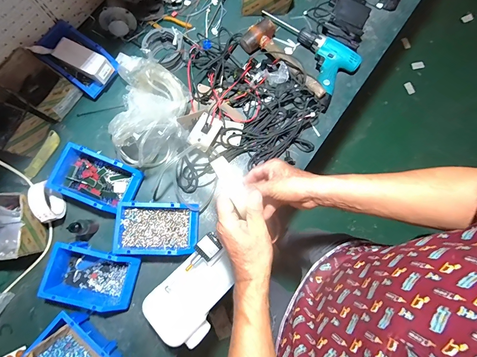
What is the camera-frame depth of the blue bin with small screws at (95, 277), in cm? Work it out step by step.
Edge pixels: (45, 269), (133, 292)
True span parallel to the image plane ≈ 20.5 cm
Span in the image = sqrt((133 - 45)^2 + (292 - 269)^2) = 91 px
Focal length ≈ 280 px
Depth = focal length * true span / span in the image = 280 * 20.5 / 91 = 63.1 cm
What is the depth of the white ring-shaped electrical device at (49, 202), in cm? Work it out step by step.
Edge pixels: (45, 180), (45, 223)
True span parallel to the image plane ≈ 10.0 cm
Span in the image = 223 - 180 = 43 px
Depth = focal length * true span / span in the image = 280 * 10.0 / 43 = 65.1 cm
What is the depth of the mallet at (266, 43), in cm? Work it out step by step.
Edge pixels: (242, 35), (327, 98)
True span parallel to the image plane ≈ 28.3 cm
Span in the image = sqrt((327 - 242)^2 + (98 - 35)^2) = 106 px
Depth = focal length * true span / span in the image = 280 * 28.3 / 106 = 74.8 cm
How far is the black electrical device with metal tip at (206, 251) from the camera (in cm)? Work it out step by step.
Edge pixels: (186, 269), (218, 239)
True span parallel to the image plane ≈ 9.0 cm
Span in the image = sqrt((218 - 186)^2 + (269 - 239)^2) = 44 px
Depth = focal length * true span / span in the image = 280 * 9.0 / 44 = 57.3 cm
